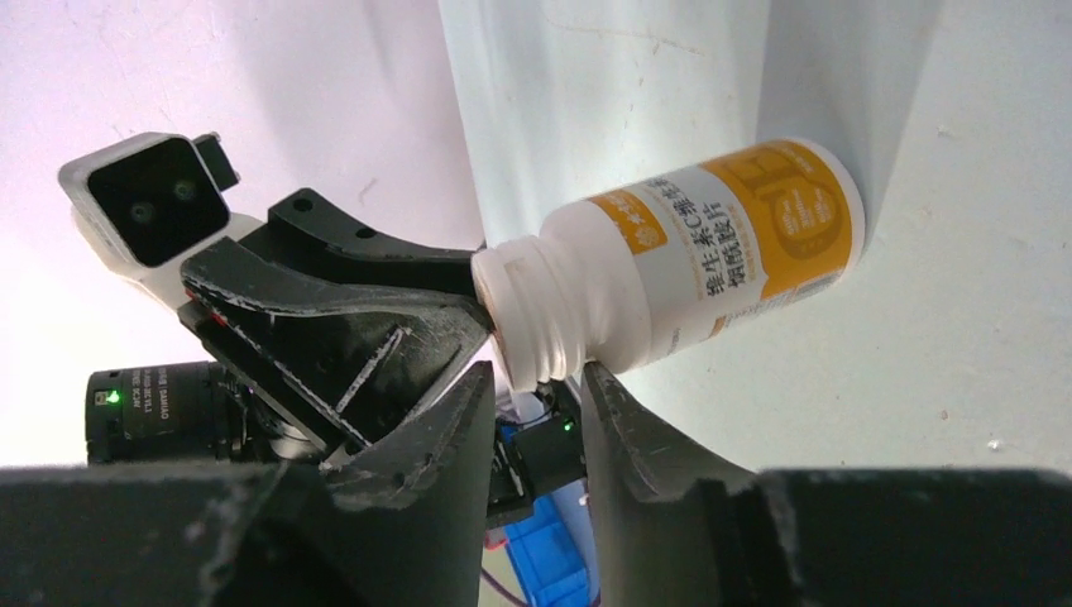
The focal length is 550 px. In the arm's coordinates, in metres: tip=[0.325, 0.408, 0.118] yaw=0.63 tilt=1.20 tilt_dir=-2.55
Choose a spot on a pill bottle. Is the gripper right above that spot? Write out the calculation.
Pill bottle: at (660, 259)
Going straight down, the gripper lands at: (823, 276)
Offset right in the picture ≈ -0.002 m
Offset up in the picture ≈ 0.028 m
Picture right, in the arm's axes = (cos(yaw), sin(yaw)) = (cos(0.63), sin(0.63)) = (0.808, 0.589)
Picture up, in the arm's axes = (-sin(yaw), cos(yaw)) = (-0.589, 0.808)
Move = offset right × picture right + offset up × picture up = -0.002 × (0.808, 0.589) + 0.028 × (-0.589, 0.808) = (-0.018, 0.021) m
Target = tip + move = (0.325, 0.408) + (-0.018, 0.021) = (0.307, 0.429) m
Distance to move = √((-0.018)² + 0.021²) = 0.028 m
Lined up (within 0.02 m)? 0.028 ≥ 0.02, so no
